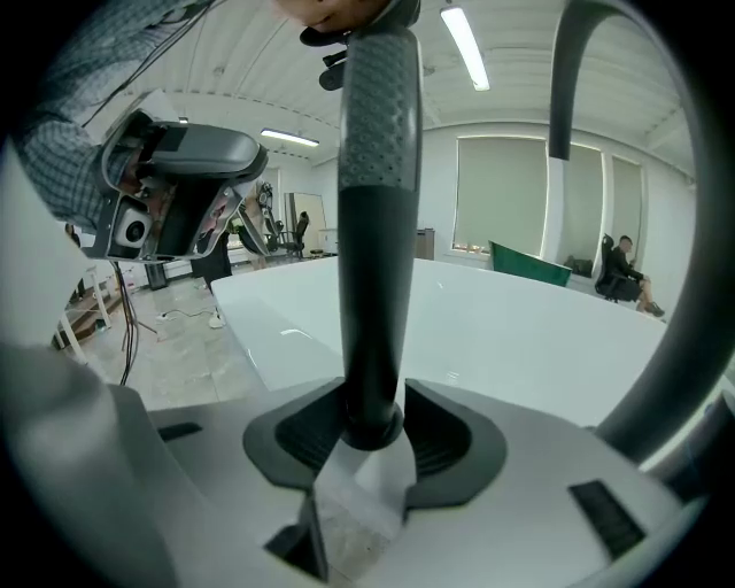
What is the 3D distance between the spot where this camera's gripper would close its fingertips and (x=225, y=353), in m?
1.333

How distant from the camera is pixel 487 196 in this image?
2599 millimetres

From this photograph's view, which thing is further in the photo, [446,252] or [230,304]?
[446,252]

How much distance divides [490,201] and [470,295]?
3.133 meters

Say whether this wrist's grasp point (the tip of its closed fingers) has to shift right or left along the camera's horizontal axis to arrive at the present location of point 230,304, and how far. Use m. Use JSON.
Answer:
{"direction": "left", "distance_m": 0.322}

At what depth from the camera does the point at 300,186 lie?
4.360 meters

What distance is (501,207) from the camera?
98.98 inches

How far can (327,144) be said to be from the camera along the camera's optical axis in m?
3.540

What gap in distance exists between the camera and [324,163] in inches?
166.85

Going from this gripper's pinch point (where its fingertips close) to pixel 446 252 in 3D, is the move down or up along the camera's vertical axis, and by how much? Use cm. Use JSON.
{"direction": "up", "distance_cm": 87.4}

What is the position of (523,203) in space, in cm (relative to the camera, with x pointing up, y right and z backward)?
(155.6, 266.7, -225.0)

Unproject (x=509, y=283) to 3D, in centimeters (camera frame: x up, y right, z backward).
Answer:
(3.8, 54.9, -58.1)

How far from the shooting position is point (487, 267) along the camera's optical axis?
9.308 feet

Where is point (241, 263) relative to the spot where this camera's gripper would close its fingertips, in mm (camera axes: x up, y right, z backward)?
(797, -3304, -3712)

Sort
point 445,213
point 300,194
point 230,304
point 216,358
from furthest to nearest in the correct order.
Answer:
point 300,194 > point 445,213 > point 216,358 > point 230,304

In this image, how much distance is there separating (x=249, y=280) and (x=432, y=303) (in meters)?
0.683

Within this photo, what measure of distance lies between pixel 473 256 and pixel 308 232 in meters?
4.161

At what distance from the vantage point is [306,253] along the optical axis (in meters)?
4.630

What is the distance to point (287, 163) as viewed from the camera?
3950 millimetres

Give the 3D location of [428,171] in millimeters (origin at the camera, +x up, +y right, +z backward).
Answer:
(2446, 1174, -2993)

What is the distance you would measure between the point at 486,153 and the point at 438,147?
36.93 inches

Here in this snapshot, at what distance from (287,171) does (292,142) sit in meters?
0.902

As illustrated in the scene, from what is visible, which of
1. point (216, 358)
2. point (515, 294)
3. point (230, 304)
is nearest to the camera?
point (230, 304)

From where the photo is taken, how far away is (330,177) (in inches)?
168.57

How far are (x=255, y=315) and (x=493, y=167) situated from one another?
3948mm

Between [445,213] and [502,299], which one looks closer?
[502,299]

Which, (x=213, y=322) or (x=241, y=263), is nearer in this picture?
(x=213, y=322)
